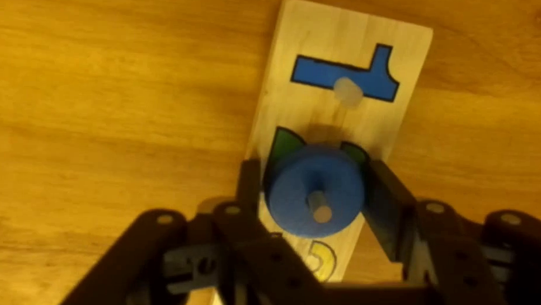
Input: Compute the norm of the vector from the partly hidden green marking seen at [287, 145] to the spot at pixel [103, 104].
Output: The estimated distance from the spot at pixel [103, 104] to the partly hidden green marking seen at [287, 145] is 72 mm.
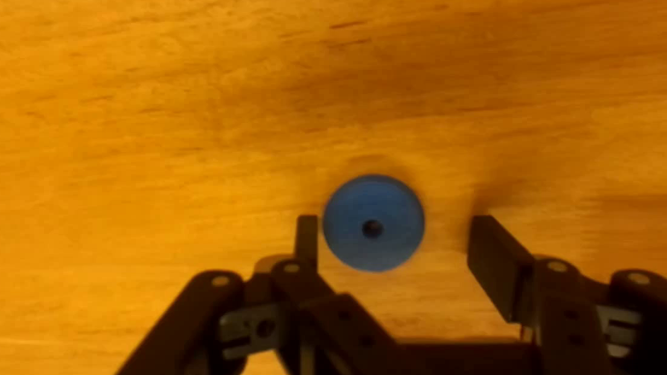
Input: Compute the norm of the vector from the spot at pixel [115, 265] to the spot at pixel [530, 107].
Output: The estimated distance from the spot at pixel [530, 107] to the spot at pixel [115, 265] is 176 mm.
